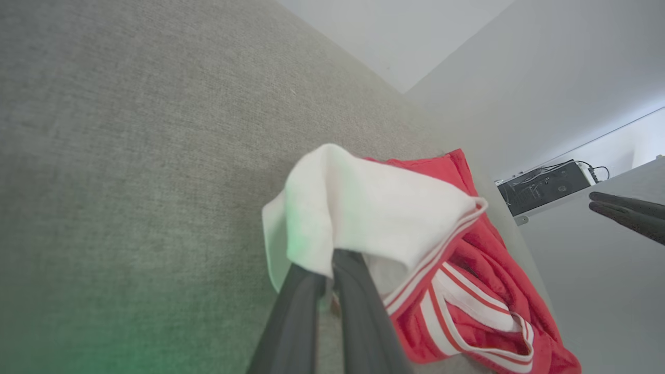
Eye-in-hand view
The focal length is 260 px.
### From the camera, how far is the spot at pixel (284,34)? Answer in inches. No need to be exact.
9

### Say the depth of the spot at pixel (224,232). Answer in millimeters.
108

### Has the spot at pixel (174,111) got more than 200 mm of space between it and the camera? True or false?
False

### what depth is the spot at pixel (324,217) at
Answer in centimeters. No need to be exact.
8

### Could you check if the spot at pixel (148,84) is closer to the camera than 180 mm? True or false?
True

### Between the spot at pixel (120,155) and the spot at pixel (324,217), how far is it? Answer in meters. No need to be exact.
0.08

